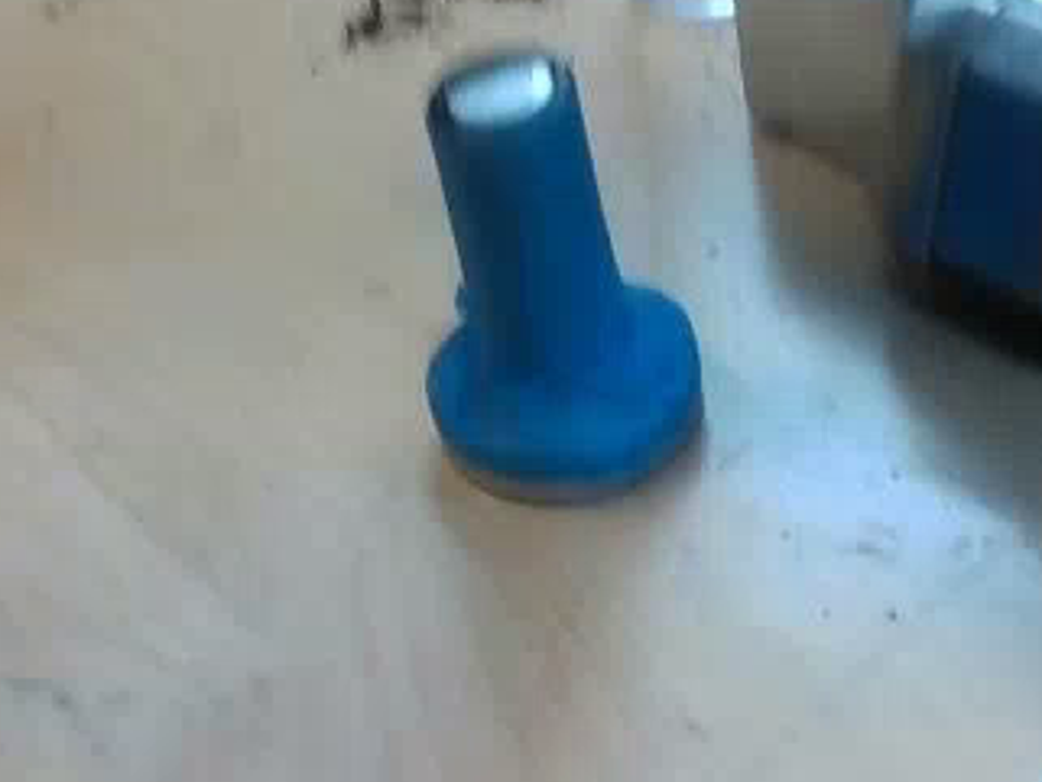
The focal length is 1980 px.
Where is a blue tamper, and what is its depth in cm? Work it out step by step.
Location: (569, 374)
Endpoints: (564, 66), (564, 501)
Apparent size = 501 - 66 = 435 px
Physical size ~ 7.7 cm
Depth = focal length * physical size / apparent size = 1980 * 7.7 / 435 = 35.0 cm
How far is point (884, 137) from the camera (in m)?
0.397
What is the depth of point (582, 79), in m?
0.455
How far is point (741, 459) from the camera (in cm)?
36.1
